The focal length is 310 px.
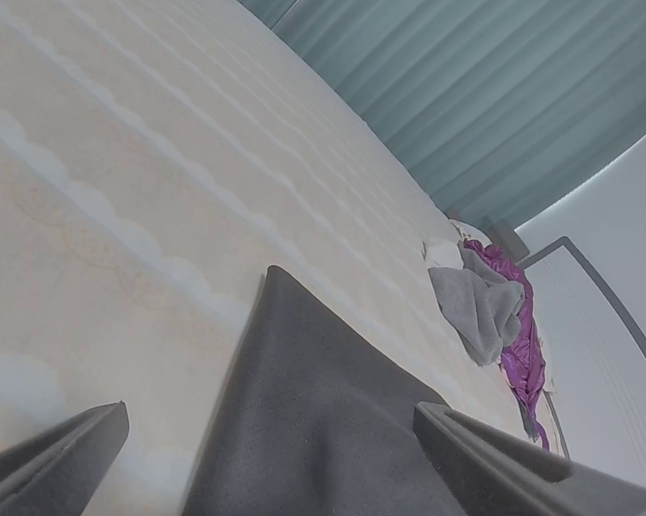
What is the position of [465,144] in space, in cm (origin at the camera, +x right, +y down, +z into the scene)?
(74.6, -57.6, 152.2)

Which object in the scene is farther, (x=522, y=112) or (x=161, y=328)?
(x=522, y=112)

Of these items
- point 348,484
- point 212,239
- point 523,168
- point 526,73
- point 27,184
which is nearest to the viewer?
point 27,184

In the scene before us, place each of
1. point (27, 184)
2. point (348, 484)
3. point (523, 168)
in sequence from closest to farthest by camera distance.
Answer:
point (27, 184) → point (348, 484) → point (523, 168)

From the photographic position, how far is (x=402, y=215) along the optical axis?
2.002 ft

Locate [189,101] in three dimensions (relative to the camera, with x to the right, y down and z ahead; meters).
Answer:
(-0.108, -0.133, 0.230)

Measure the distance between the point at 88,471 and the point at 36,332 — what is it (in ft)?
0.158

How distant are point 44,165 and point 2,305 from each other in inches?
2.74

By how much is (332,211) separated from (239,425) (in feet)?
0.818

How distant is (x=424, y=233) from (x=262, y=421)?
2.094 feet

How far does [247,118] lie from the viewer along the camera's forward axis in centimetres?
29.6

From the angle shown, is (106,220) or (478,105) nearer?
(106,220)

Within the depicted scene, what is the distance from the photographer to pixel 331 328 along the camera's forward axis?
18.1cm

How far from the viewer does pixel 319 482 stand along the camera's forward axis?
0.113 metres

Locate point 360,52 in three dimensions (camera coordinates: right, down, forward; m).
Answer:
(0.202, -0.949, 1.304)

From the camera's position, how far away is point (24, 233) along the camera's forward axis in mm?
82

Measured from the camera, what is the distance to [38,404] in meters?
0.062

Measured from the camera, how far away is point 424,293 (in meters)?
0.417

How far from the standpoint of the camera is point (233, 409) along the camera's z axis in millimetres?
105

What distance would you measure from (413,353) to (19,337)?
0.950 feet

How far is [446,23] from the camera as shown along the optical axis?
1198 millimetres

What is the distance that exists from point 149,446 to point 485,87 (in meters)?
1.763

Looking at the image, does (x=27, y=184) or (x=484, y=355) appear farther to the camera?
(x=484, y=355)
